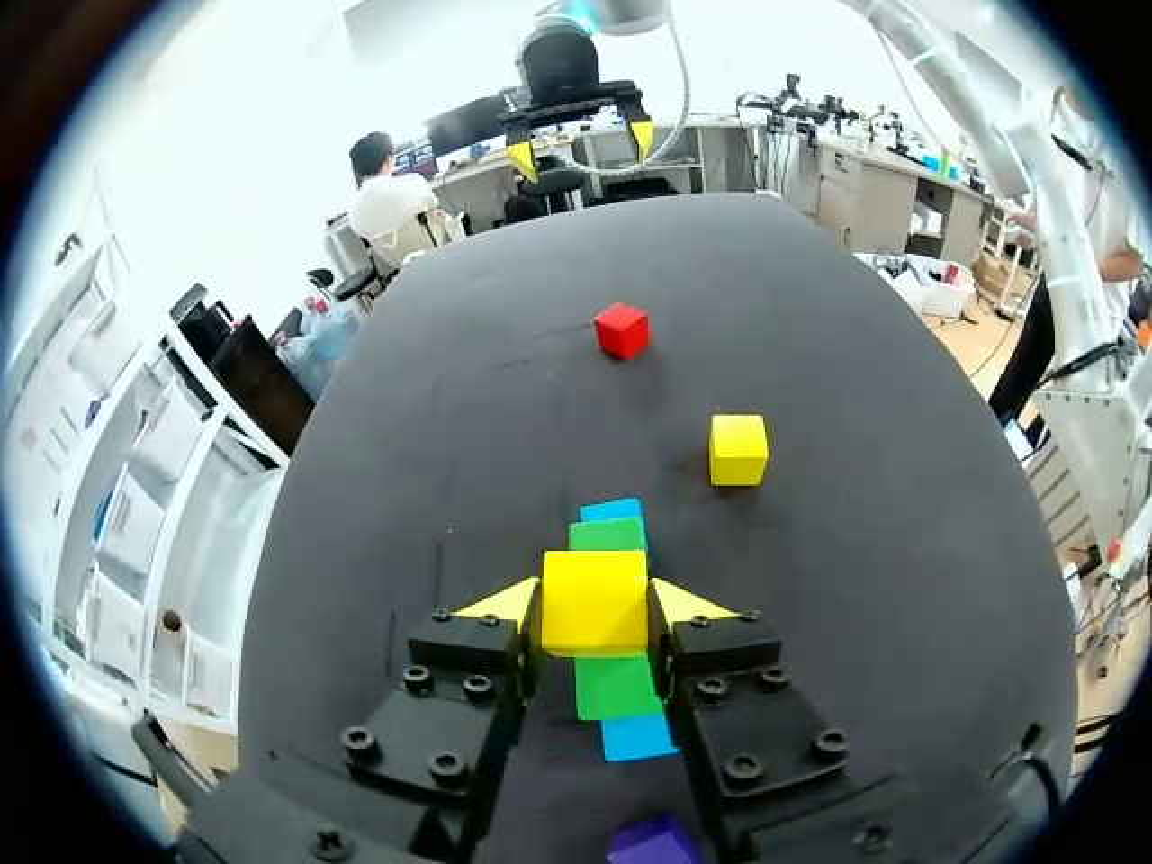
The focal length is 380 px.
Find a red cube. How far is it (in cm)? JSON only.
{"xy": [621, 324], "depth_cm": 28.0}
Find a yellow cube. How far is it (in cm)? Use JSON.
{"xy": [594, 607], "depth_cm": 10.1}
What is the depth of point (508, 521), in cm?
22.8
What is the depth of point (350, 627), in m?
0.193
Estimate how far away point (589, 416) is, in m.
0.269
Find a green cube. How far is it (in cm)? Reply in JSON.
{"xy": [614, 535], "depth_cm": 14.8}
